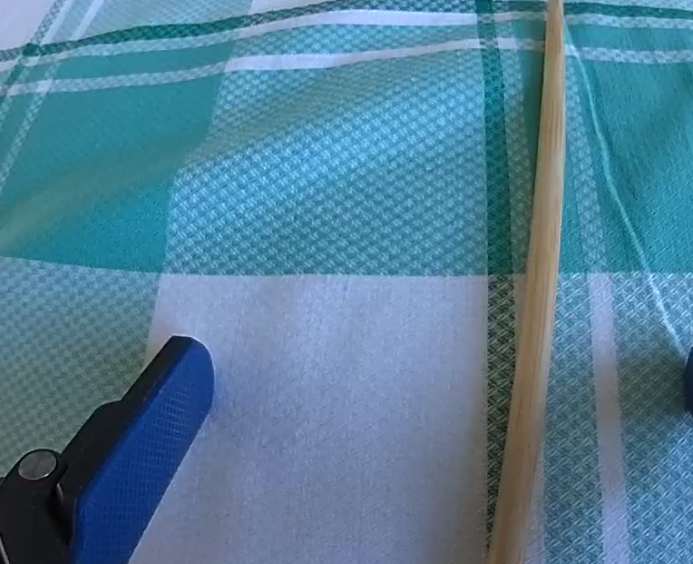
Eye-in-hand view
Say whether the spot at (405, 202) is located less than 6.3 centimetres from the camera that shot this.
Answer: No
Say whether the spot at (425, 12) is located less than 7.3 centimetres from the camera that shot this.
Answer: No
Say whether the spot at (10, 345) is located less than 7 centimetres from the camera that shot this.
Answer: No
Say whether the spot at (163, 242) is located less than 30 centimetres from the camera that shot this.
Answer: Yes
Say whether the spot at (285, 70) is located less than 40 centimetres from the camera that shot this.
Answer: Yes
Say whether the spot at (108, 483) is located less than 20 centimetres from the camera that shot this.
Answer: Yes
